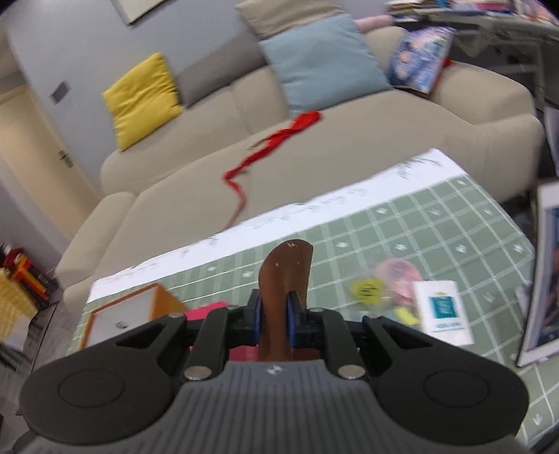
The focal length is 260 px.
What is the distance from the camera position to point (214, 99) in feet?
3.57

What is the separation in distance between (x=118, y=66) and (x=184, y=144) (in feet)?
2.23

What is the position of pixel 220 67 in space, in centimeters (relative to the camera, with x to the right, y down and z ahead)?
(-25.7, -78.1, 102.0)

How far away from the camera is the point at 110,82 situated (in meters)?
1.09

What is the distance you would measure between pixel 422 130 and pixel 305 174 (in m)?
0.36

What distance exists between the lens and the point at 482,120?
20.83 inches

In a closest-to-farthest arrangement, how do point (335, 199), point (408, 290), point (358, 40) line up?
point (408, 290) < point (335, 199) < point (358, 40)

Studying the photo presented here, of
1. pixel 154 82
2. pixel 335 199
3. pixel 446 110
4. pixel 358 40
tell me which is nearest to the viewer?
pixel 335 199

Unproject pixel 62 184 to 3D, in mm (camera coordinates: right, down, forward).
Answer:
(-2297, -556, 2090)

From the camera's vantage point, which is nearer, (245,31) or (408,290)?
(408,290)

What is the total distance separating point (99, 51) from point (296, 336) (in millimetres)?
1706

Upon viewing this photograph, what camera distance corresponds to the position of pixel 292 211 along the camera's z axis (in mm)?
576

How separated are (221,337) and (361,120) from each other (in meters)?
0.83

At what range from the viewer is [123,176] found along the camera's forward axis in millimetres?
1257

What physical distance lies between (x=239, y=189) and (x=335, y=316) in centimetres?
70.0

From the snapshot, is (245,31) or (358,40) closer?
(358,40)

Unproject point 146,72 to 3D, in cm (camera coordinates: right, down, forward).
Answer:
(-66.5, -84.2, 103.8)

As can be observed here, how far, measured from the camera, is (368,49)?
2.757ft

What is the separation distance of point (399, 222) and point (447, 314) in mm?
208

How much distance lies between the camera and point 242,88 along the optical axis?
105.5cm

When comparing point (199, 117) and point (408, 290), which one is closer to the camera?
point (408, 290)

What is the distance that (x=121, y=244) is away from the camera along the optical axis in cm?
89.8

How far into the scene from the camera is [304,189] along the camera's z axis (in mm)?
629
